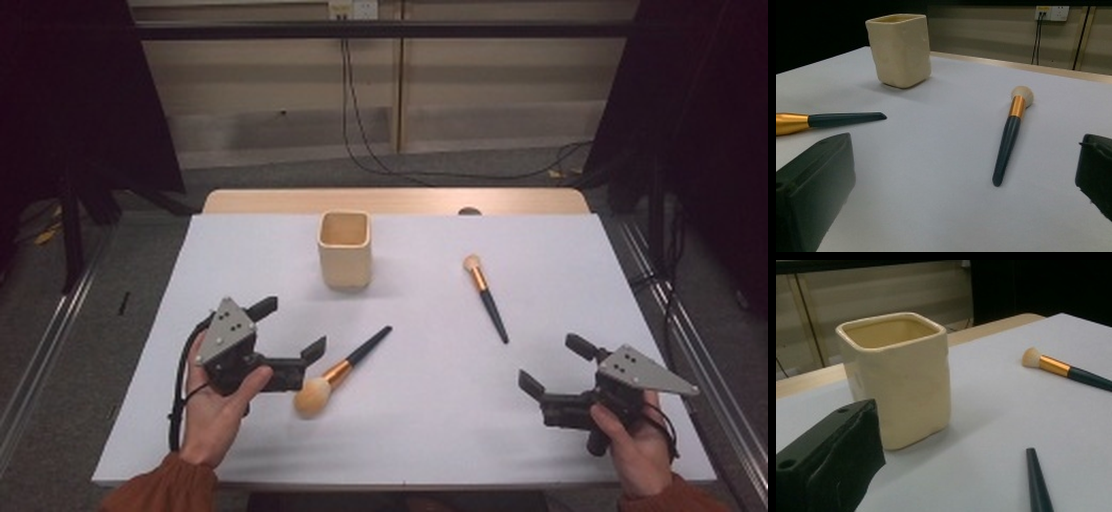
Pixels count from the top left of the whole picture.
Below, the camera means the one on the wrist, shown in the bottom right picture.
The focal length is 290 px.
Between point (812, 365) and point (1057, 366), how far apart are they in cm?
135.8

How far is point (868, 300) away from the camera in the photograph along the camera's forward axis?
1.533 metres

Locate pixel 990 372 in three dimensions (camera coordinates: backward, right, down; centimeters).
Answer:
(-41.5, 6.8, -1.9)

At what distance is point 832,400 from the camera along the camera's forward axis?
0.375 meters

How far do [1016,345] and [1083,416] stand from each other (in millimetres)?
218

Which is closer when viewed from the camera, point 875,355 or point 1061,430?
point 875,355

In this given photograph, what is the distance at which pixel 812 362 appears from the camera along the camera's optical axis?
1.488m

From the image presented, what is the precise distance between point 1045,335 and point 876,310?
1220mm

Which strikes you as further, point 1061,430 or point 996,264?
point 996,264

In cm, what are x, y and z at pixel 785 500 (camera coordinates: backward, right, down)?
(-6.2, -3.1, 2.3)

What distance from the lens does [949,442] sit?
29.2 cm

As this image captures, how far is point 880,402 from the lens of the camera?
0.252 meters

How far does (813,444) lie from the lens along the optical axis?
68 millimetres

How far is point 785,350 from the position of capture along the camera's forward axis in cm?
139.0

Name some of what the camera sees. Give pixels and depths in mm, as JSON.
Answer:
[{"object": "cup", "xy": [900, 382], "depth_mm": 248}]

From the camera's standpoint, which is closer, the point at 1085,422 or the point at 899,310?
the point at 1085,422

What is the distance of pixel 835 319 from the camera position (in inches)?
58.18
